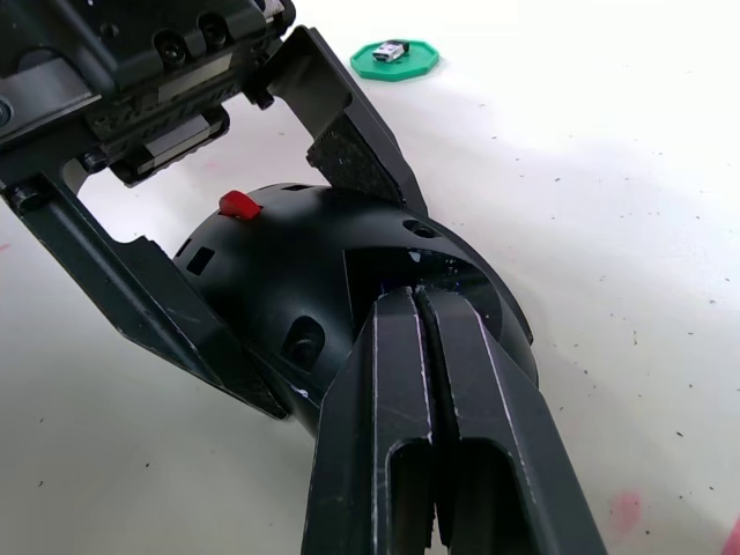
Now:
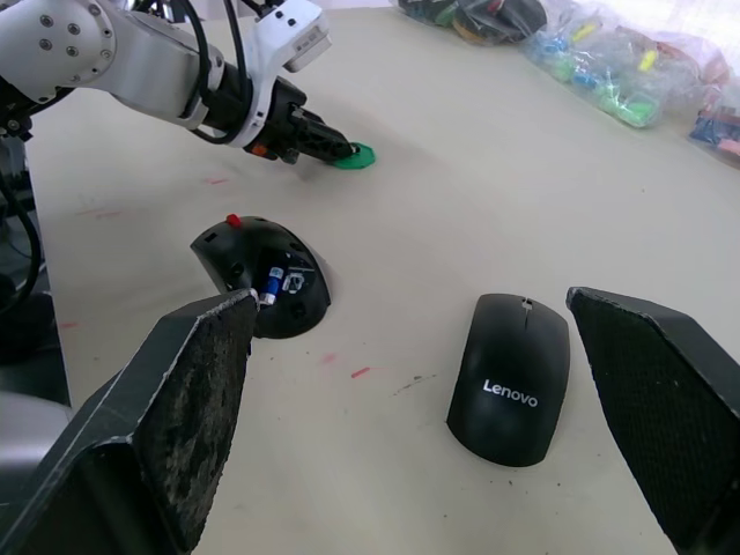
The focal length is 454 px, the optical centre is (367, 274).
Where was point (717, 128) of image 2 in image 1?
out of view
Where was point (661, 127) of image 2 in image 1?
out of view
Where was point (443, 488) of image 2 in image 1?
out of view
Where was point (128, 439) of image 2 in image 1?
on the gripper
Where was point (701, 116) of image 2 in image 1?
out of view
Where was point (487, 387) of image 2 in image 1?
out of view
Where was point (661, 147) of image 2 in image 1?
out of view
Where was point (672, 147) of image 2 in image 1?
out of view
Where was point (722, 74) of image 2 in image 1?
out of view
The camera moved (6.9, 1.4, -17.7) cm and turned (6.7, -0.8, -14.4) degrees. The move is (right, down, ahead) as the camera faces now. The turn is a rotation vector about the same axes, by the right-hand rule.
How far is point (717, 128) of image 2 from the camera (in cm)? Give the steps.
Same point in image 1: out of view, so can't triangulate
Estimated depth: about 49.9 cm
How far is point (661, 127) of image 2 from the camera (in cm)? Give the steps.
Same point in image 1: out of view, so can't triangulate
Estimated depth: about 52.1 cm
